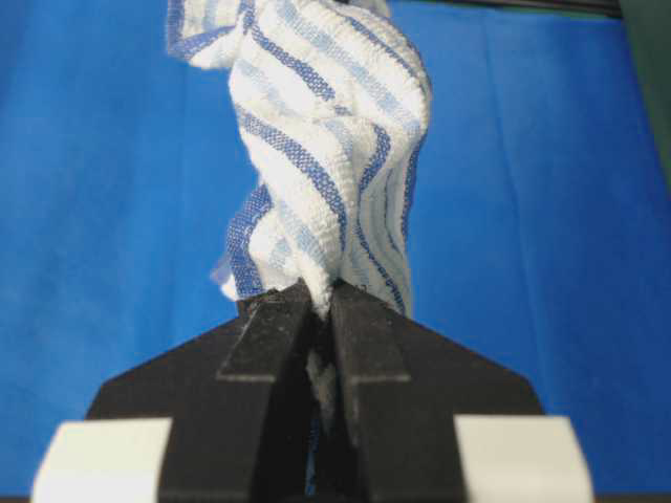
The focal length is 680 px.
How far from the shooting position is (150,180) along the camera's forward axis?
494 mm

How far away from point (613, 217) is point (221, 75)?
322 mm

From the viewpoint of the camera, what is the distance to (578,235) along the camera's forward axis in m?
0.511

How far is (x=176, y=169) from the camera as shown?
50.1cm

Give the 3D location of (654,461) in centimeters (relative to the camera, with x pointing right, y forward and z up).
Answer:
(20.9, 43.9, -12.9)

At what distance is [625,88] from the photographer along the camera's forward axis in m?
0.574

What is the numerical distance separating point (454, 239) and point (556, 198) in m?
0.091

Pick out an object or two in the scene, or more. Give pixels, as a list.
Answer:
- twisted towel (326,156)

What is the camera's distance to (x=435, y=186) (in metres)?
0.513

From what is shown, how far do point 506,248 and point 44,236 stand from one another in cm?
32.7

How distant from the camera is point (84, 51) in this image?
525mm

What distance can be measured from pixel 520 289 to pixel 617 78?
0.225 m

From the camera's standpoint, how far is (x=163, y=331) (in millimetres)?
453

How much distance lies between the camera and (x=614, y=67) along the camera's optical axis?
0.583 meters

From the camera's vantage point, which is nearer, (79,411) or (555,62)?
(79,411)

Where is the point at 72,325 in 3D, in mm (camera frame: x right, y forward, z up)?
(-170, 448, -42)
